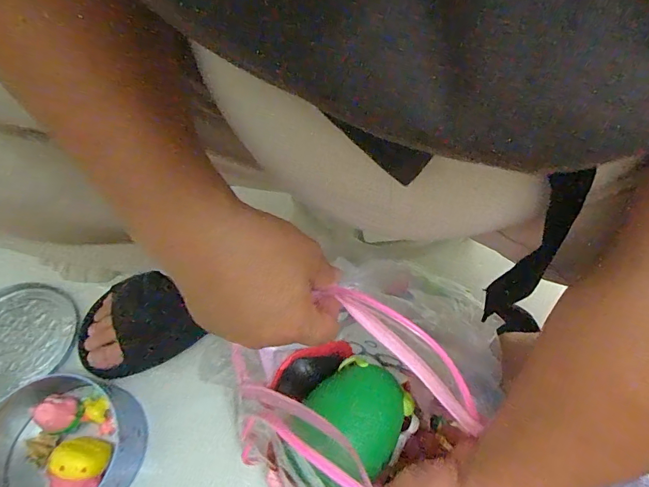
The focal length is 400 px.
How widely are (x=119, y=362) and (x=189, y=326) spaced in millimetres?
81

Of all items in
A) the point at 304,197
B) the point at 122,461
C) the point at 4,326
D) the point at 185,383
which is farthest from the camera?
the point at 4,326

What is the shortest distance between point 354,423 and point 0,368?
428mm

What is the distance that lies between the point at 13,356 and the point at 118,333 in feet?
0.425

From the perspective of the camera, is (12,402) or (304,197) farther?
(12,402)

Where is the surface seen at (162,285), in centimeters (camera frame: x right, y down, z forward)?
(-19.6, 5.1, 50.9)

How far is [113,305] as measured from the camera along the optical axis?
0.495 meters

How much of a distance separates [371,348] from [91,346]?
32.7 centimetres

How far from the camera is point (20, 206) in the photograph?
11.07 inches

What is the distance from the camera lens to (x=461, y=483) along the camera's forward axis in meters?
0.266

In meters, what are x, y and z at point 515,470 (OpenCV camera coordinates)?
(0.119, 0.140, 0.240)

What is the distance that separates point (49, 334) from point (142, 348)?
125 mm

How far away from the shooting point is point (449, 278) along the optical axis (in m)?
0.417

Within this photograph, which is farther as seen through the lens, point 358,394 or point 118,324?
point 118,324

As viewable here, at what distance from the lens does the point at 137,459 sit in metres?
0.426

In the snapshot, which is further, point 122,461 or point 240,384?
point 122,461

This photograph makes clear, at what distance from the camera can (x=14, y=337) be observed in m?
0.515

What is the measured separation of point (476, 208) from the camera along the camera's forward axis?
0.212 m

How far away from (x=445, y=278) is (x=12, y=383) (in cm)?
49.5

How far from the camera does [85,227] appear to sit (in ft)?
1.021

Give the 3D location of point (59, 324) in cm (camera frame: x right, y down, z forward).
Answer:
(-32.2, 9.9, 51.8)

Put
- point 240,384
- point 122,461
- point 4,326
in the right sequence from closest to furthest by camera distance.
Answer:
point 240,384, point 122,461, point 4,326

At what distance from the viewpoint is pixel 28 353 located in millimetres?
501
